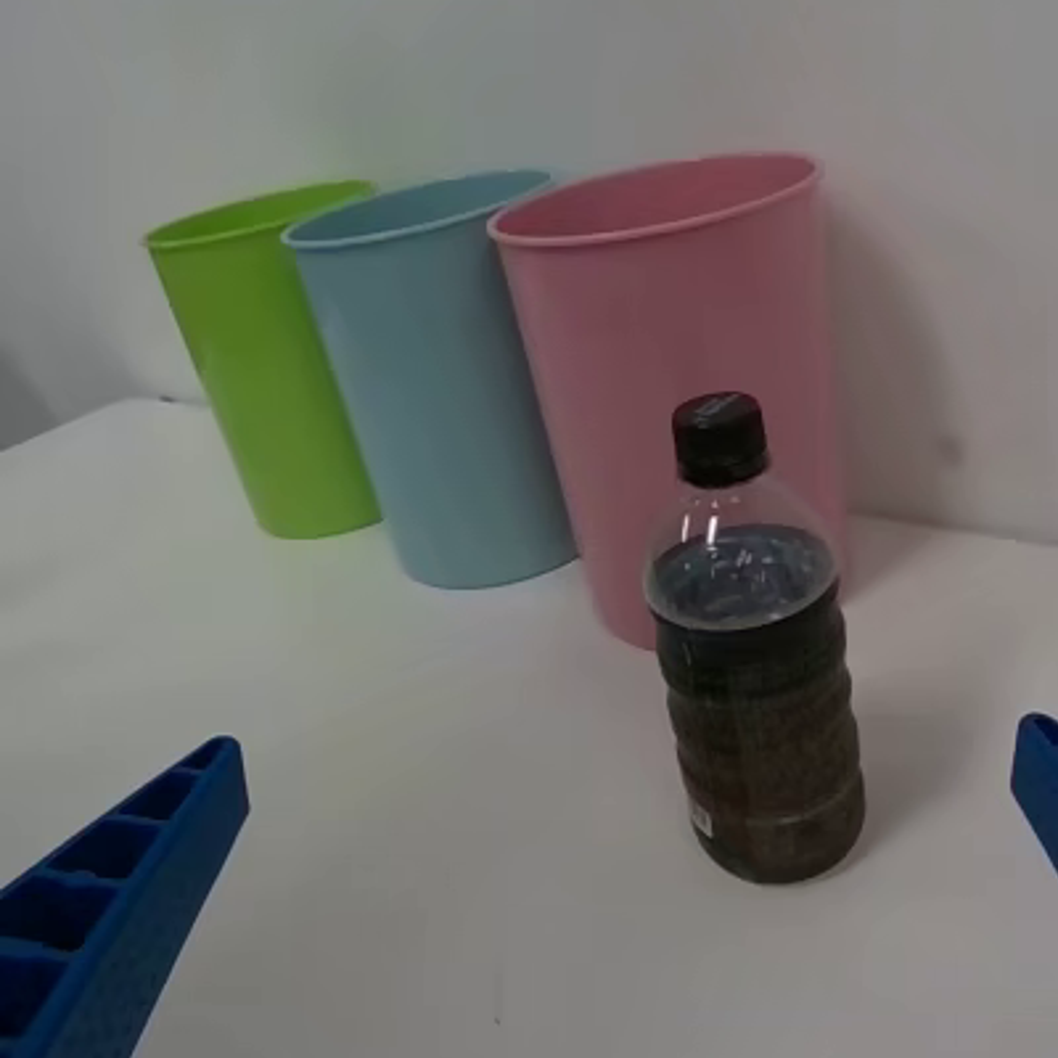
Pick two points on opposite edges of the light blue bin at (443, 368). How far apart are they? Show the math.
Actual span ~ 26.8 cm
Edge pixels: (412, 186), (498, 584)
Span in pixels = sqrt((498 - 412)**2 + (584 - 186)**2) = 407 px
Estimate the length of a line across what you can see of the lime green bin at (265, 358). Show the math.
Actual span ~ 25.4 cm
Edge pixels: (258, 199), (266, 529)
Span in pixels = sqrt((266 - 258)**2 + (529 - 199)**2) = 330 px
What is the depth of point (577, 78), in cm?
62.1
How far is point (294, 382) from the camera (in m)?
0.691
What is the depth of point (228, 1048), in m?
0.370
